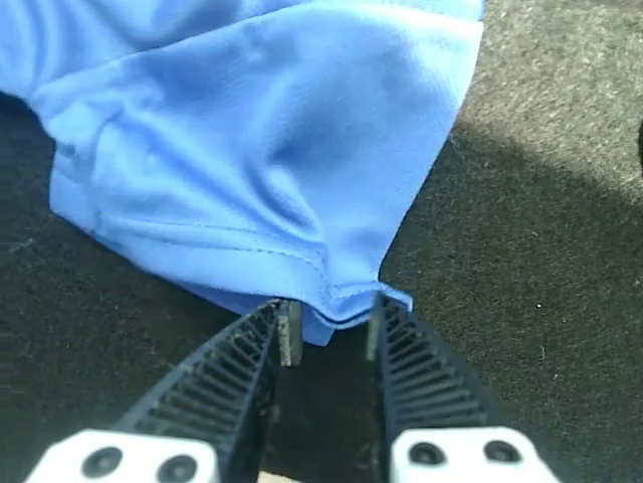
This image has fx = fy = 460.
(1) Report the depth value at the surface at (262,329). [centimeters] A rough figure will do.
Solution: 12 cm
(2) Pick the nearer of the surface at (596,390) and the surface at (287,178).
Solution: the surface at (287,178)
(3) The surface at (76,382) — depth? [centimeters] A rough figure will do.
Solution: 19 cm
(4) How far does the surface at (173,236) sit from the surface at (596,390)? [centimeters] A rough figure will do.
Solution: 18 cm
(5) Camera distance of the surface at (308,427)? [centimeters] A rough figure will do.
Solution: 19 cm
